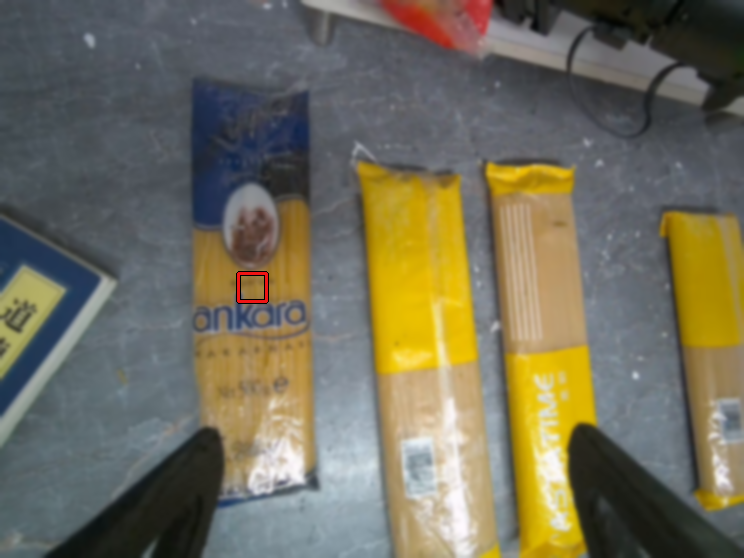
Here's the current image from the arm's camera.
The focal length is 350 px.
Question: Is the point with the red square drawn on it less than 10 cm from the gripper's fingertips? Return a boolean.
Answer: false

